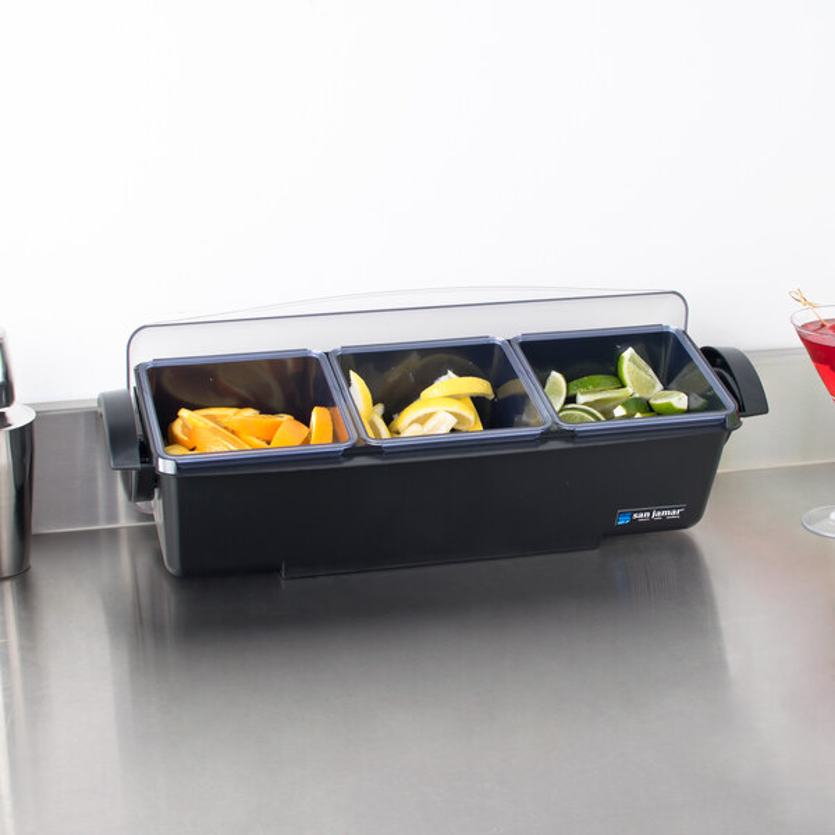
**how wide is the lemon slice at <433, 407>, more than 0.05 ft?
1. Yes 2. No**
1

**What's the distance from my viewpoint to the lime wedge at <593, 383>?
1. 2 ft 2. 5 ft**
2

